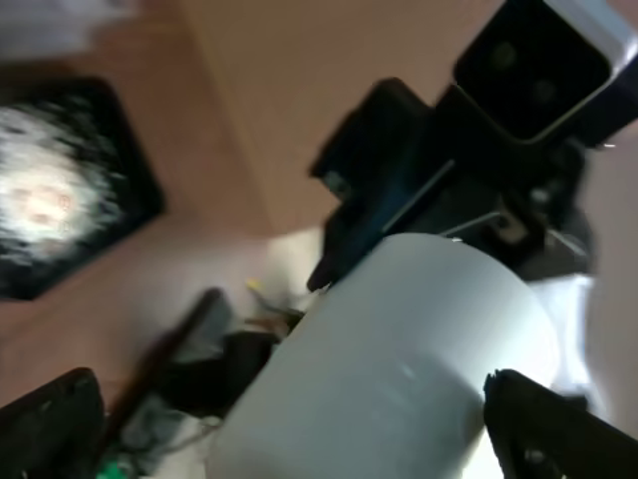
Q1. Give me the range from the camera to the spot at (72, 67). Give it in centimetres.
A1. 53.1 centimetres

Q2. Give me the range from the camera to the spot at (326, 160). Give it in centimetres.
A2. 21.6 centimetres

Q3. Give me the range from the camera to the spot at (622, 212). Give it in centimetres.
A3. 393.7 centimetres

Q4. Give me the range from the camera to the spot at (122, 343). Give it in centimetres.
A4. 49.8 centimetres

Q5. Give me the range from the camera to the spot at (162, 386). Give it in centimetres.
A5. 50.9 centimetres

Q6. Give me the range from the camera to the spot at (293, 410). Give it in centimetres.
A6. 9.5 centimetres

